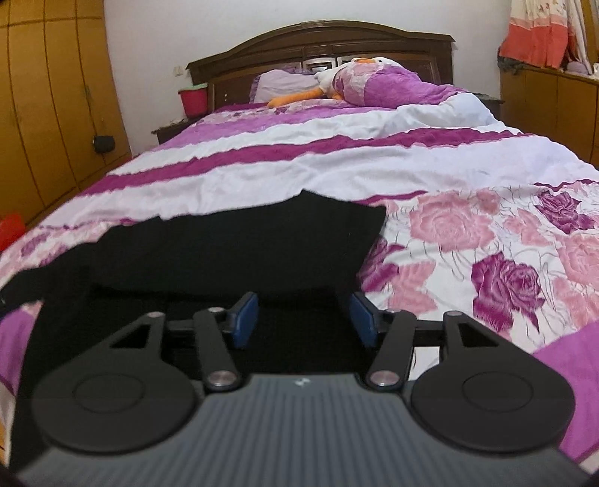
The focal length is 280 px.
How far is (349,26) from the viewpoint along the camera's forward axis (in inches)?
64.88

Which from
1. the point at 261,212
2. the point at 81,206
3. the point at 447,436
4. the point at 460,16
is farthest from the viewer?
the point at 460,16

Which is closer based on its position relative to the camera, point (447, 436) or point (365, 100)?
point (447, 436)

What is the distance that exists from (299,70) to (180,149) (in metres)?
1.26

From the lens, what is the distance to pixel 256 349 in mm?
207

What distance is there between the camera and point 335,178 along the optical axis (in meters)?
0.46

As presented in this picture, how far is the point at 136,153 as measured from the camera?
7.931 ft

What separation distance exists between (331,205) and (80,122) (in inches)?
99.13

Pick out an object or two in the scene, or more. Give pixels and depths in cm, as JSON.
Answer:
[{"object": "headboard", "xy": [322, 41], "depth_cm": 174.5}]

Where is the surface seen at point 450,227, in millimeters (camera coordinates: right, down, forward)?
(175, -6, 299)

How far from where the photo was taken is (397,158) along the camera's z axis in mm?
473

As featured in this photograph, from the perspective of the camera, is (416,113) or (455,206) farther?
(416,113)

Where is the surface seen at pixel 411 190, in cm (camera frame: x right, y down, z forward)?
(15.6, -6.0, 38.2)

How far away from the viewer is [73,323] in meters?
0.24

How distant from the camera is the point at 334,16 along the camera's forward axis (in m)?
1.64

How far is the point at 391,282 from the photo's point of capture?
25.3 cm

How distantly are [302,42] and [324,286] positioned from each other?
2.12 m

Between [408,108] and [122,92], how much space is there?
271.0 cm
